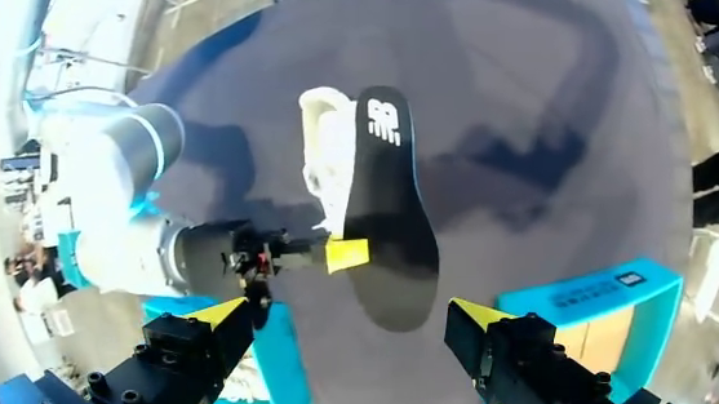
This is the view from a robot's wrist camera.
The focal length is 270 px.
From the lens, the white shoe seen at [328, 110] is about 37.3 cm away.
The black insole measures 6.9 cm across.
